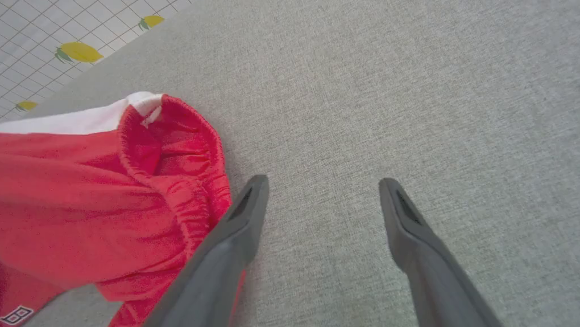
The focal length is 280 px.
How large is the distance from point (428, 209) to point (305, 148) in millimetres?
75

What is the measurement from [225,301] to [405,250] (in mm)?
50

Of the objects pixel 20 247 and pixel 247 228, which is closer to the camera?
pixel 247 228

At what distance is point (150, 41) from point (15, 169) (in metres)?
0.206

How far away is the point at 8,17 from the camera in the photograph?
29.46 inches

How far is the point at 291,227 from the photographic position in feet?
0.503

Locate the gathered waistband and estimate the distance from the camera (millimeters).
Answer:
(176, 182), 159 millimeters

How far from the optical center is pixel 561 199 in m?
0.109

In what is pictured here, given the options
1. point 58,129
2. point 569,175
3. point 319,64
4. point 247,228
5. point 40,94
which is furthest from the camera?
point 40,94

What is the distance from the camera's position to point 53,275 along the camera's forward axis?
170mm

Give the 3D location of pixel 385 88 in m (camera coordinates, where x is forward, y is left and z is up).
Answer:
(0.161, -0.056, 0.044)

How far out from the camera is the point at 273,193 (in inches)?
6.50

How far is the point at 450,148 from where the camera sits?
134mm

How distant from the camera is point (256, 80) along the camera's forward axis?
0.209m

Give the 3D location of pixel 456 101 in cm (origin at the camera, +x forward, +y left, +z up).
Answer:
(14.2, -8.8, 3.3)

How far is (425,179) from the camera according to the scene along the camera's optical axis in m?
0.133

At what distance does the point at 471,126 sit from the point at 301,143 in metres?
0.091

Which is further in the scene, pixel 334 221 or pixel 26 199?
pixel 26 199
